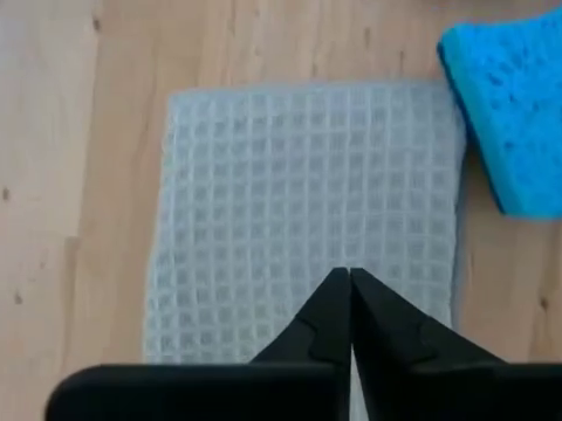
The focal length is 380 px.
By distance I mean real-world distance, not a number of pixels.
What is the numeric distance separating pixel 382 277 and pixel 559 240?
0.069m

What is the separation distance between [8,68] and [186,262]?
123mm

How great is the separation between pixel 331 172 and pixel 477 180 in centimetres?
5.7

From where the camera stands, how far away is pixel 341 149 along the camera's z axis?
0.131m

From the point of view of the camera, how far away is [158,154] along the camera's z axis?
163 millimetres

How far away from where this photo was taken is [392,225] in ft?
0.413

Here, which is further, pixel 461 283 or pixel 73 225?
pixel 73 225

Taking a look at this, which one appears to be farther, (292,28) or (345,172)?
(292,28)

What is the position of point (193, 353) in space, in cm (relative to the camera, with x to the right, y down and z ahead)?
(-3.2, 5.3, 14.3)

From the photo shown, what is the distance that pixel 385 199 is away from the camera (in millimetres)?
127

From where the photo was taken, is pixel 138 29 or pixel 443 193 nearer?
pixel 443 193

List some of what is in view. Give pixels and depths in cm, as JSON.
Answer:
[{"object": "grey waffle-weave cloth", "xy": [307, 222], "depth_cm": 13.3}]

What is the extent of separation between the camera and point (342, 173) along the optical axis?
0.130 m

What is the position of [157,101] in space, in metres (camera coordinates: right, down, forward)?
(-0.051, -0.046, 0.163)

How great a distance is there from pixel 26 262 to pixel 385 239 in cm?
15.7

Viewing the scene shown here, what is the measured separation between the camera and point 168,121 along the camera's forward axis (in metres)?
0.160

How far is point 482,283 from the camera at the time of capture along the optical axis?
0.452 feet

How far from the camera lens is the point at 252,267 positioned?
0.138 meters
